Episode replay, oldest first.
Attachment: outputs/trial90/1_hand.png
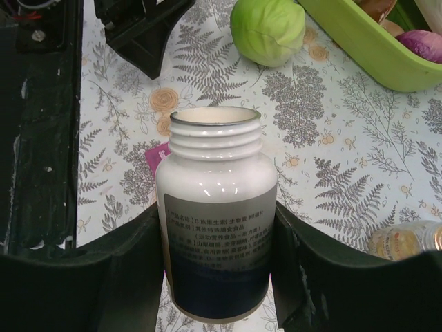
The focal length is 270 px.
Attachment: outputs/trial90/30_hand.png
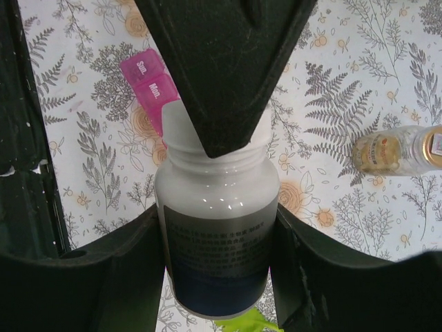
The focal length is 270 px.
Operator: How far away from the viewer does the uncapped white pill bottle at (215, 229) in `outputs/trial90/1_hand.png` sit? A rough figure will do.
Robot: 9 cm
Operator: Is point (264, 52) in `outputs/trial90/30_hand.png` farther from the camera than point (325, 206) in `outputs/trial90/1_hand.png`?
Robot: no
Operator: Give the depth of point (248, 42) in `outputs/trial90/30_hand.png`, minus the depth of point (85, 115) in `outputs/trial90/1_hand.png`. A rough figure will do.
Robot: -30 cm
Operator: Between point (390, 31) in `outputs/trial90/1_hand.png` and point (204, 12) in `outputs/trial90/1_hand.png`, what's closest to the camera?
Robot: point (390, 31) in `outputs/trial90/1_hand.png`
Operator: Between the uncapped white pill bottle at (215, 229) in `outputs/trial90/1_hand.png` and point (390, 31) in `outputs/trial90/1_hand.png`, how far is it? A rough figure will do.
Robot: 41 cm
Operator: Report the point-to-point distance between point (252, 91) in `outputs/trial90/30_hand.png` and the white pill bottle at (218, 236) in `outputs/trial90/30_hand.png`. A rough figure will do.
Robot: 5 cm
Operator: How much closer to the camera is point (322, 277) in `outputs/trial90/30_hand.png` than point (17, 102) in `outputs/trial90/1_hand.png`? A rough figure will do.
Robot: 30 cm
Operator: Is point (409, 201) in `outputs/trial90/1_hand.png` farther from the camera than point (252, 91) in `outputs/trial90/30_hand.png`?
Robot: yes
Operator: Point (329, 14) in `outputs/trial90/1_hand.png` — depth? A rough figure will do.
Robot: 37 cm
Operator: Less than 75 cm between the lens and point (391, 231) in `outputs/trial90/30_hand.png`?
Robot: yes
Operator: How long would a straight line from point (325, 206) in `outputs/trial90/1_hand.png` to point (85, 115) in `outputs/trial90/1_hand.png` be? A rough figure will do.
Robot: 33 cm
